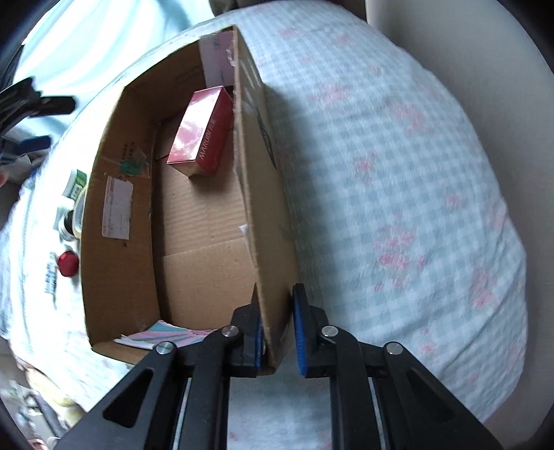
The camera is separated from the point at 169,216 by 25 centimeters.
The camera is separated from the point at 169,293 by 23 centimeters.
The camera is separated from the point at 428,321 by 17 centimeters.
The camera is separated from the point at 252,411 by 19 centimeters.
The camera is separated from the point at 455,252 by 17 centimeters.
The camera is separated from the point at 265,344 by 8 centimeters.
